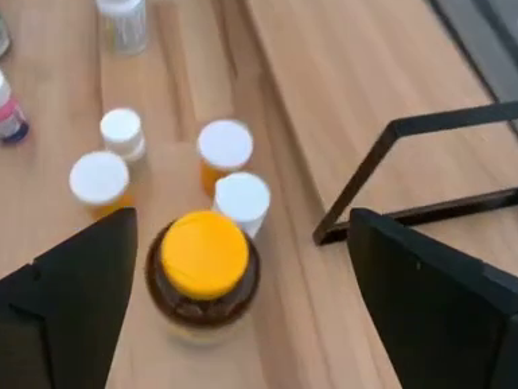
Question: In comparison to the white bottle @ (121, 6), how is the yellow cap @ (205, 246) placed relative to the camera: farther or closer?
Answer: Closer.

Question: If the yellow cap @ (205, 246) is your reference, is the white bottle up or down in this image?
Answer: Up.

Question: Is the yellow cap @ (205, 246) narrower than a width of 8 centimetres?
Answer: Yep.

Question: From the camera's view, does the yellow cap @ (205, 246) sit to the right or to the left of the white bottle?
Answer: Right.

